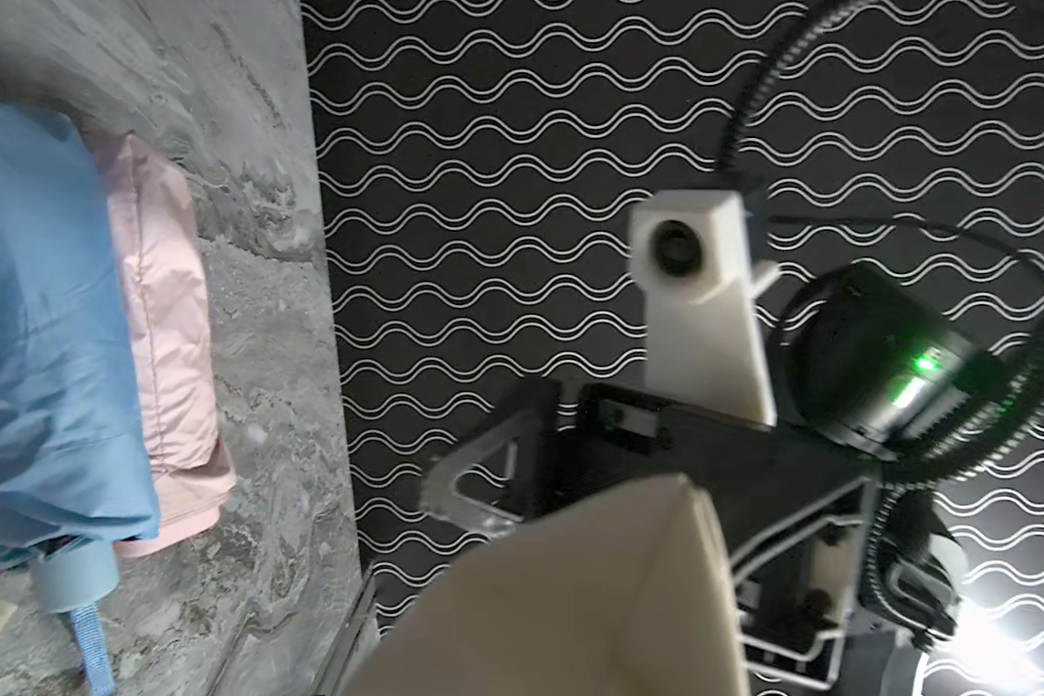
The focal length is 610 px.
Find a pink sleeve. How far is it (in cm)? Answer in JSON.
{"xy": [167, 307], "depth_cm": 29.0}
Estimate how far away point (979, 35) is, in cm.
62.2
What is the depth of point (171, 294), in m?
0.293
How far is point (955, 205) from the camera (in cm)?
64.8
